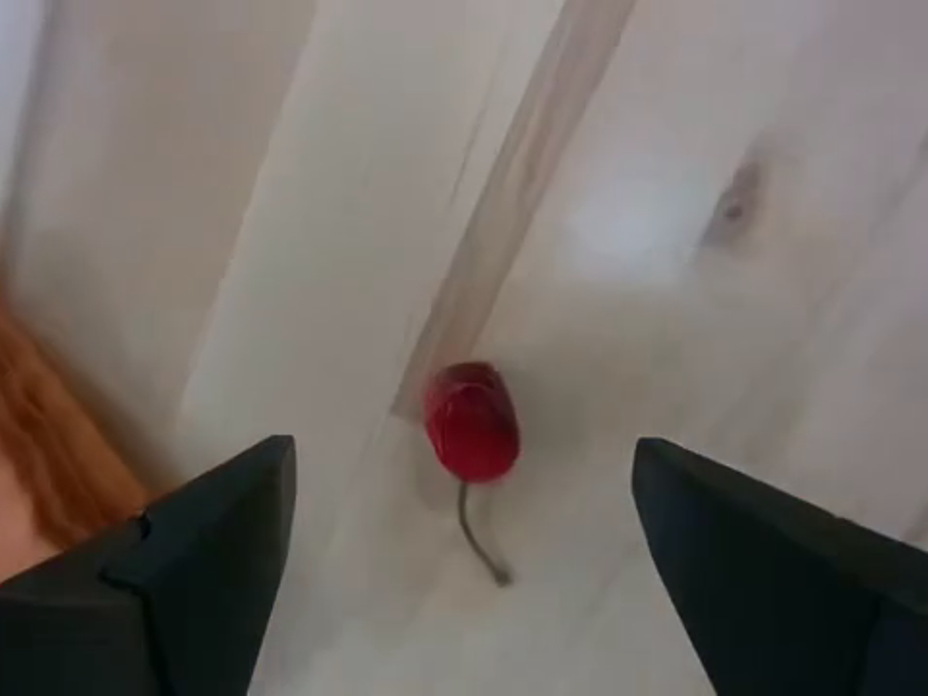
Operator: How far is the thin stem located at <466, 521> from the end effector fingertips, in centimetres?
Robot: ~4.0cm
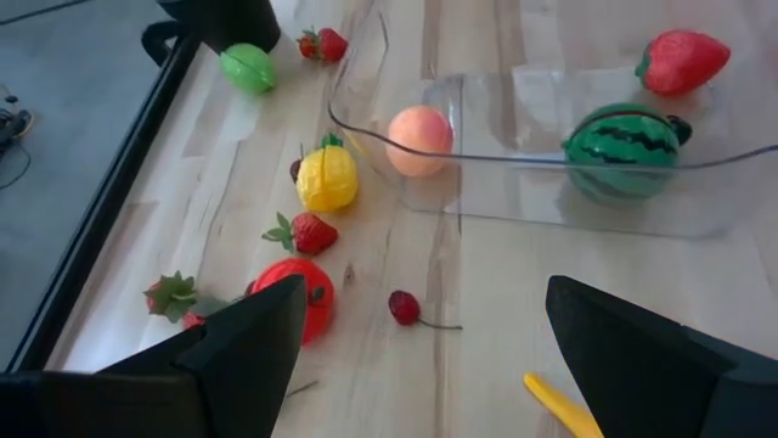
Operator: How far is the peach-coloured round fruit located at <418, 139> from the end effector fingertips, in centimetres?
Robot: ~19.4cm
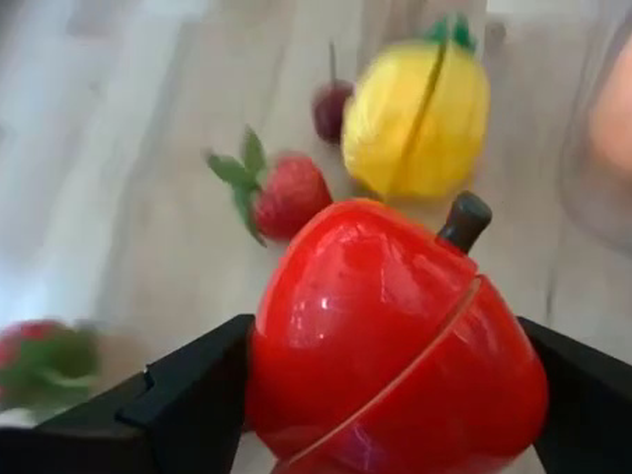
Operator: How far is the glossy red apple located at <397, 355> from the end effector fingertips, in centimetres?
Robot: ~4.1cm
